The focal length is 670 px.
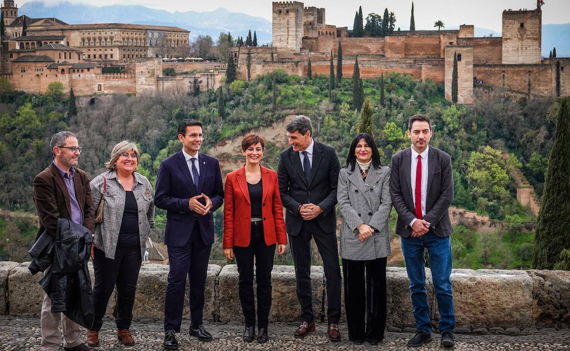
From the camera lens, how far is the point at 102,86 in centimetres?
4612

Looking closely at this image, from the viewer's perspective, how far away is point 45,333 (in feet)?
16.9

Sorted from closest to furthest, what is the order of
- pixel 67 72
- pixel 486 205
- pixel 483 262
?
pixel 483 262
pixel 486 205
pixel 67 72

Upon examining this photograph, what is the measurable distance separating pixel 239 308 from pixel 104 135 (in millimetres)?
38146

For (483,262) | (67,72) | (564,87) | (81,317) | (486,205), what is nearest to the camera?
(81,317)

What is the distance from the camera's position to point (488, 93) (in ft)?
126

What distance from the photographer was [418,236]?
5.55 metres

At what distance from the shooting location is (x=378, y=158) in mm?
5707

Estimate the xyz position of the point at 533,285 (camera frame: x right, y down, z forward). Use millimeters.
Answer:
(2165, 958, 5848)

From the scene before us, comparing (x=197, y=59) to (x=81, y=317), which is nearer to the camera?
(x=81, y=317)

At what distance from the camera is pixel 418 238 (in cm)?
557

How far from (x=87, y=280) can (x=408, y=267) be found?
2.57 metres

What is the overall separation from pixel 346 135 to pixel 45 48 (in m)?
25.4

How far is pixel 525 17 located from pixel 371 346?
3782cm

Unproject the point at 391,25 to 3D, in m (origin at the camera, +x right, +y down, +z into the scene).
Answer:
(7.36, -10.40, 46.47)

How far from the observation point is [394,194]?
558cm

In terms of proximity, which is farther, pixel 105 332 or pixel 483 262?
pixel 483 262

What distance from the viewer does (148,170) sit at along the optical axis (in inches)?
1475

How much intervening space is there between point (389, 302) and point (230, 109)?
35.1 metres

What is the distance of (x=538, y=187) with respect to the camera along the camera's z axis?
30875 millimetres

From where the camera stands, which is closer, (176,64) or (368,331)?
(368,331)

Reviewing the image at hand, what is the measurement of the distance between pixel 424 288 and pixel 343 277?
2.77 feet

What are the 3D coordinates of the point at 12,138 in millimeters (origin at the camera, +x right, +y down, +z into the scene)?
(-17705, -2415, 43500)
